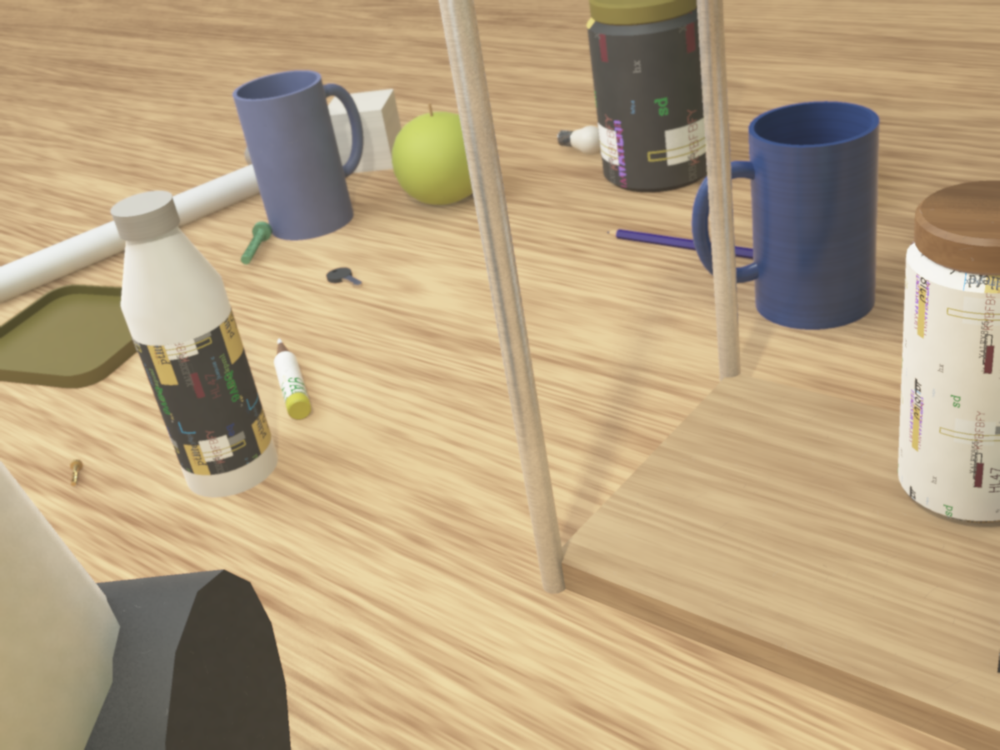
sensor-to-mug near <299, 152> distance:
0.85 m
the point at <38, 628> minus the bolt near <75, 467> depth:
-0.39 m
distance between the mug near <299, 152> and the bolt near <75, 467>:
0.32 m
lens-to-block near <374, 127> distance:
0.98 m
